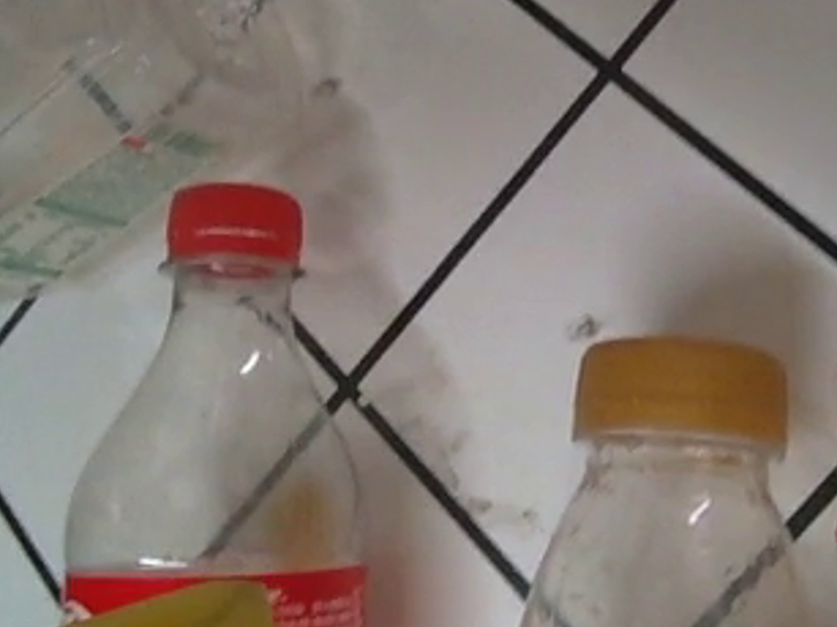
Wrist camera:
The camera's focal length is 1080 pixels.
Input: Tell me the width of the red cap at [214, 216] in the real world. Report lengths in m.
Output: 0.016 m
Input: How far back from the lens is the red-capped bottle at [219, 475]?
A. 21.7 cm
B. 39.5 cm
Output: A
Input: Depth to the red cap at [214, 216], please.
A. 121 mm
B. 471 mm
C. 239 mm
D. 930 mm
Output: C
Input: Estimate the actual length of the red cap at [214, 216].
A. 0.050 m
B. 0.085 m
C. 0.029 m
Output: C
